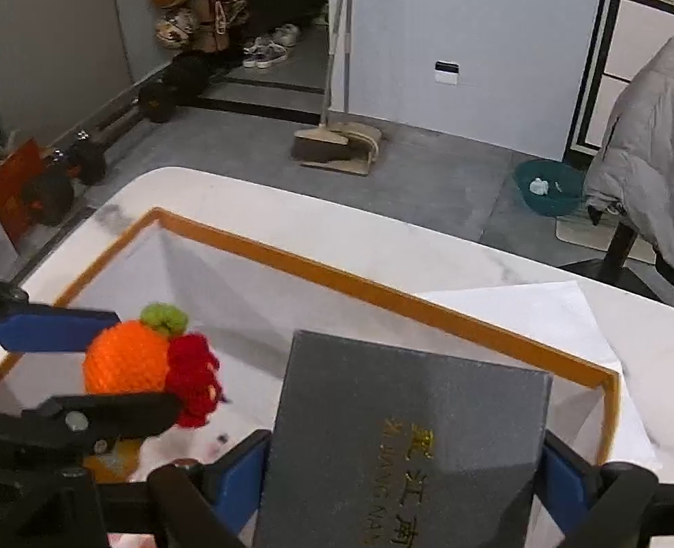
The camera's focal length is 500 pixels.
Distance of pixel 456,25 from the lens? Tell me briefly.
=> 160.0 centimeters from the camera.
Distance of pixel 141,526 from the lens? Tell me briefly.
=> 8.2 centimeters from the camera.
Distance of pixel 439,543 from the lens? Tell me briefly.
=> 10.1 centimeters from the camera.
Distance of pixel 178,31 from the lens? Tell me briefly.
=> 242.8 centimeters from the camera.
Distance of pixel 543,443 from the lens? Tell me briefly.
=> 10.6 centimeters from the camera.
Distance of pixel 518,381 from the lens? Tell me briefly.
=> 11.1 centimeters from the camera.
